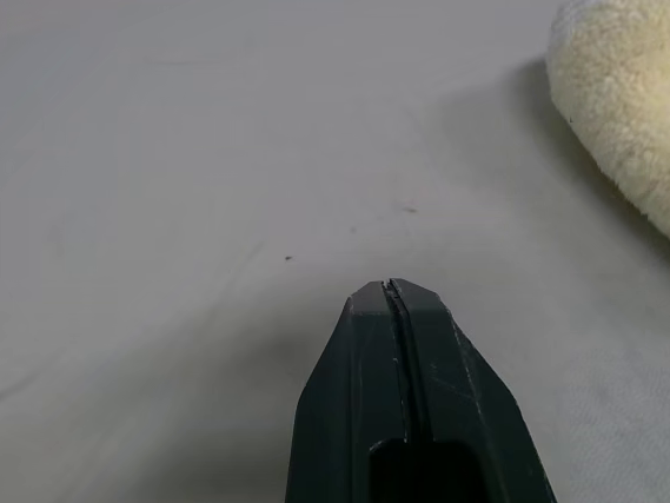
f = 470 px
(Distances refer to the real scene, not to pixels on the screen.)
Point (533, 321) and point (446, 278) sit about 1.0 in from each other.
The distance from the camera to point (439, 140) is 6.8 in.
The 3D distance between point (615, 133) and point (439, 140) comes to 2.4 in.
